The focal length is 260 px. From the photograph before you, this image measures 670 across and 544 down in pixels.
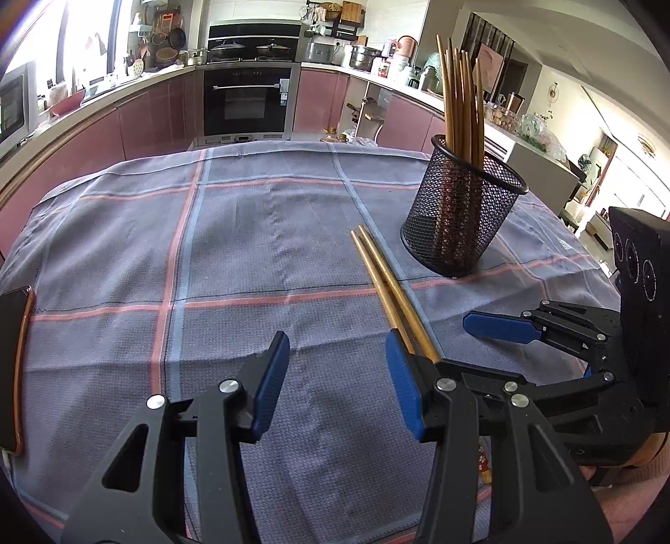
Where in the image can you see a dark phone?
[13,368]

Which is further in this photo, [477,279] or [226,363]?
[477,279]

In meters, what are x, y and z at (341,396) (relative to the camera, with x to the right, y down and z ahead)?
(0.002, 0.068, 0.128)

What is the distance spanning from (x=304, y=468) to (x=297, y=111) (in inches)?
97.00

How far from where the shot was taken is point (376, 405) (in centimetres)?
12.7

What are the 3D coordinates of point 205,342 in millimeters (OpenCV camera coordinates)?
(-76, 41, 131)

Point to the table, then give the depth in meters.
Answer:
[251,201], 0.228 meters

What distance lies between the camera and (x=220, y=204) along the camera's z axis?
21.8 cm

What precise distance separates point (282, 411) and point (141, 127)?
1.355 metres

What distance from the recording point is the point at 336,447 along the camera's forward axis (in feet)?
0.353

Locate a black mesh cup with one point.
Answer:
[465,209]

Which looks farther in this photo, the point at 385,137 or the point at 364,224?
the point at 385,137

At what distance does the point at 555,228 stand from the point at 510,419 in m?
0.501

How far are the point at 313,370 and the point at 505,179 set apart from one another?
22.4 centimetres

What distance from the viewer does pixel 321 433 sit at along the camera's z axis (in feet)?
0.368

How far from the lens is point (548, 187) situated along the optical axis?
693mm

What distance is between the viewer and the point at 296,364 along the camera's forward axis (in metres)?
0.137

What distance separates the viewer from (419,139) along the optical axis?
0.985m

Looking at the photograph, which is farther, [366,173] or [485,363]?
[366,173]

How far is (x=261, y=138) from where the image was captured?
2.101 meters
